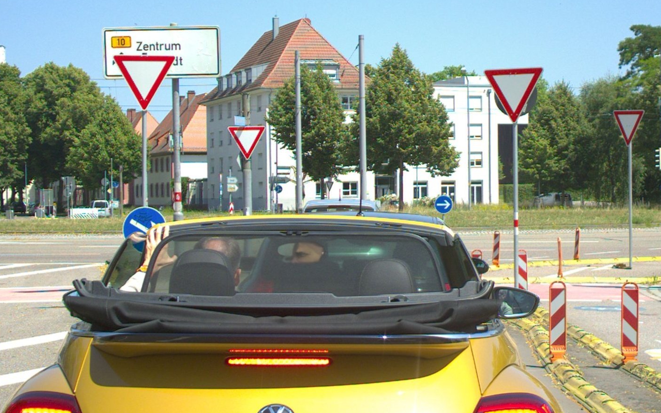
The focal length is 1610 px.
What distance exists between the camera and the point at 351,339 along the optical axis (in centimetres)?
473

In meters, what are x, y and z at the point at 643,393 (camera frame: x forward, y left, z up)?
(12.69, -2.49, -1.47)

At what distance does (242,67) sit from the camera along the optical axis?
2550 centimetres

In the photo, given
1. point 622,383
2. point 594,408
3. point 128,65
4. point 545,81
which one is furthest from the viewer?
point 128,65

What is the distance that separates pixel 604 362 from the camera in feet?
49.0

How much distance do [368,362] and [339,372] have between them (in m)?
0.13

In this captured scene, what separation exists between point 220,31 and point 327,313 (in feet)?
69.3

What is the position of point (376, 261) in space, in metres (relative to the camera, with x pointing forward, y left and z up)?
(5.74, -0.16, -0.20)

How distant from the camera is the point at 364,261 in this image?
5744mm

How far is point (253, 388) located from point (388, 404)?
38cm

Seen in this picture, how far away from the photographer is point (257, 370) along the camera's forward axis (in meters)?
4.54

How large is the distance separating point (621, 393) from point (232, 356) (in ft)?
28.8

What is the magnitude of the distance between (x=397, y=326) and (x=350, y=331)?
5.6 inches

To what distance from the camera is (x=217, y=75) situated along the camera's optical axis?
2562 cm

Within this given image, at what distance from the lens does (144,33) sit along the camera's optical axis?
2549 cm

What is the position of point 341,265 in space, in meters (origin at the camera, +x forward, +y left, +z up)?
(5.74, -0.04, -0.21)

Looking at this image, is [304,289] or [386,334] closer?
[386,334]

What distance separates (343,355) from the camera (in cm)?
440

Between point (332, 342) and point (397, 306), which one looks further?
point (397, 306)

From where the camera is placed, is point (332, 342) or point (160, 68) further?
point (160, 68)

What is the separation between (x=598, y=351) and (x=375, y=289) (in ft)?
34.7

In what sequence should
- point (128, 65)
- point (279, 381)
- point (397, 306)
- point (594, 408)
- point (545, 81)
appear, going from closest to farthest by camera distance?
point (279, 381) → point (397, 306) → point (594, 408) → point (545, 81) → point (128, 65)

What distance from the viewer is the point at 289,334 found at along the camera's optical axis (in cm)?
478
